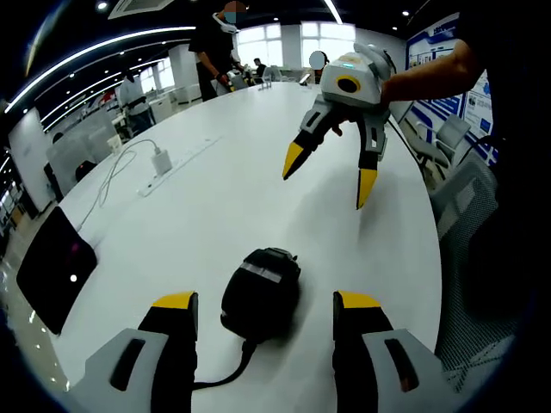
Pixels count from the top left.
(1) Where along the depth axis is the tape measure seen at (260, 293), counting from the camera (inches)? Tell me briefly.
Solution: In camera coordinates, the tape measure seen at (260, 293) has a depth of 4.7 inches.
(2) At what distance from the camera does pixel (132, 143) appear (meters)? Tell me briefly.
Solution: Pixel (132, 143) lies at roughly 0.684 meters from the camera.
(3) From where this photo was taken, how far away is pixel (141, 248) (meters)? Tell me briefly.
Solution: Measured from the camera, pixel (141, 248) is 0.257 meters away.
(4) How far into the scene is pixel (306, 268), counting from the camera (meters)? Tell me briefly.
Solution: The depth of pixel (306, 268) is 0.227 meters.
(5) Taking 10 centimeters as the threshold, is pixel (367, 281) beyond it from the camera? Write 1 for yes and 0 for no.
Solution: 1
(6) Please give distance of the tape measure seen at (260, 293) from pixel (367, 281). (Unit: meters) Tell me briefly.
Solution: distance from the tape measure seen at (260, 293) to pixel (367, 281) is roughly 0.161 meters
